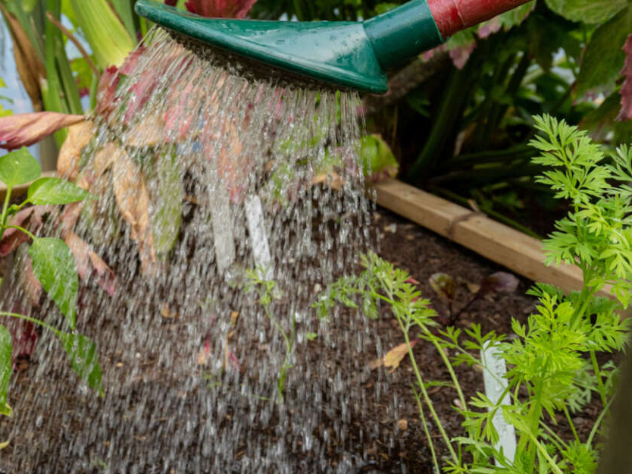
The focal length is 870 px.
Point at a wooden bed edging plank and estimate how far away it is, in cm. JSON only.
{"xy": [477, 234], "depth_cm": 90.6}
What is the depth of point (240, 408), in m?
0.739
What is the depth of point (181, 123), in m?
0.747
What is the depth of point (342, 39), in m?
0.526
